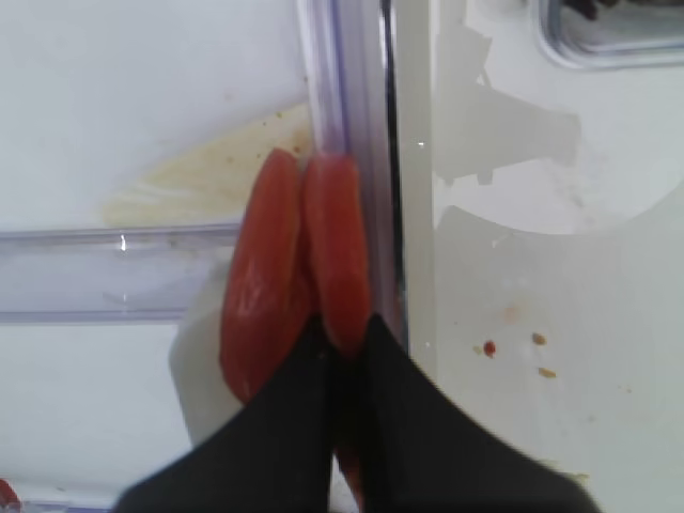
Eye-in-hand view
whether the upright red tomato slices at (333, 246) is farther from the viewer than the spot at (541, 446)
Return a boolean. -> false
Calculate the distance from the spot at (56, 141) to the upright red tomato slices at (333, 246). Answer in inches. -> 4.1
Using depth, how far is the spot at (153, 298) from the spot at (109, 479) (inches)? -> 3.9
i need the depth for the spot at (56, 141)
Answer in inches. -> 6.2
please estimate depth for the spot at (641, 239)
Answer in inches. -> 5.8
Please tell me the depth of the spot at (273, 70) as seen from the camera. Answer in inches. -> 5.5
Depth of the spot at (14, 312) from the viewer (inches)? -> 7.4
